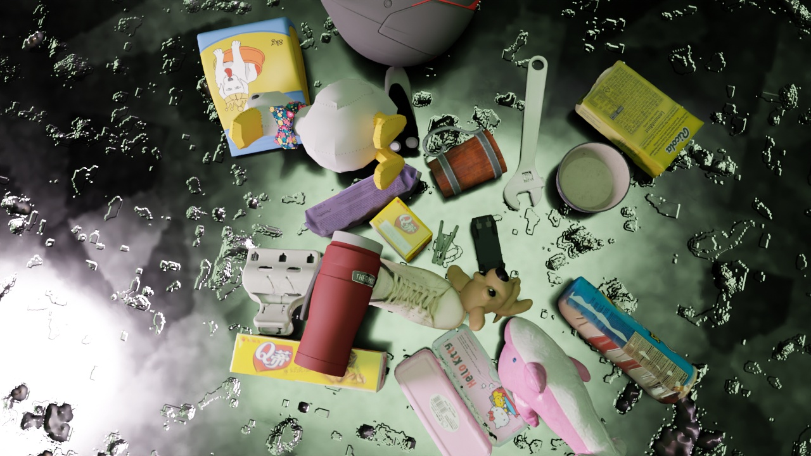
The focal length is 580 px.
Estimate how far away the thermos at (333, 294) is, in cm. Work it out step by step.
Edge pixels: (359, 235), (316, 372)
True size across the line of sight ≈ 21.1 cm
Apparent size = sqrt((359 - 316)^2 + (372 - 235)^2) = 144 px
Depth = focal length * true size / apparent size = 580 * 21.1 / 144 = 85.0 cm
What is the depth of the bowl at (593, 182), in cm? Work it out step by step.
Edge pixels: (555, 177), (630, 177)
True size across the line of sight ≈ 12.3 cm
Apparent size = 630 - 555 = 75 px
Depth = focal length * true size / apparent size = 580 * 12.3 / 75 = 95.1 cm
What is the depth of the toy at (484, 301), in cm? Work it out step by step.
Edge pixels: (452, 265), (480, 329)
True size across the line of sight ≈ 11.2 cm
Apparent size = sqrt((480 - 452)^2 + (329 - 265)^2) = 70 px
Depth = focal length * true size / apparent size = 580 * 11.2 / 70 = 92.8 cm
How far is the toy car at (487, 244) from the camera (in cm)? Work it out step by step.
Edge pixels: (481, 216), (492, 268)
True size across the line of sight ≈ 9.0 cm
Apparent size = sqrt((492 - 481)^2 + (268 - 216)^2) = 53 px
Depth = focal length * true size / apparent size = 580 * 9.0 / 53 = 98.5 cm
